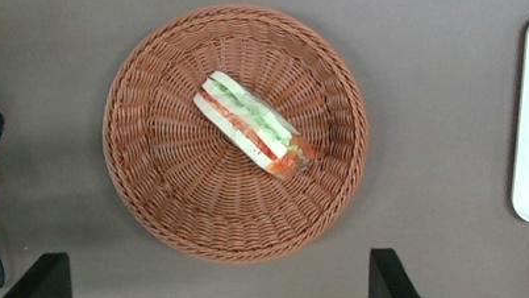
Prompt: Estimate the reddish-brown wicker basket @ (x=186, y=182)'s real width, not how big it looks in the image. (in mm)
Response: 292 mm

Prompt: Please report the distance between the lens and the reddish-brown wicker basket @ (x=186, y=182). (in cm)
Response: 61.4 cm

